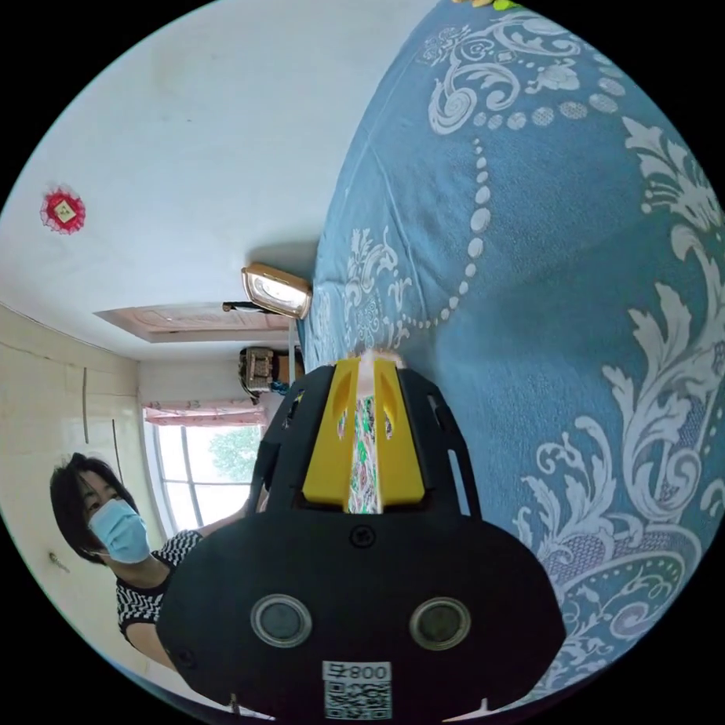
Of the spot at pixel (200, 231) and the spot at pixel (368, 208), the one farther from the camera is the spot at pixel (200, 231).
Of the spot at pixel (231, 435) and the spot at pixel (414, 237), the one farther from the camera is the spot at pixel (231, 435).
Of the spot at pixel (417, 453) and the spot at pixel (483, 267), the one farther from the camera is the spot at pixel (483, 267).
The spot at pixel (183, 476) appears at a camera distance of 2916 millimetres.
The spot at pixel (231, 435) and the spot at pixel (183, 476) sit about 1379 millimetres from each other.
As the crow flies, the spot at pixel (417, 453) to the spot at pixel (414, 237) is 249 millimetres.
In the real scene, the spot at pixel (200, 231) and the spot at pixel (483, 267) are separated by 1055 millimetres, point to point.
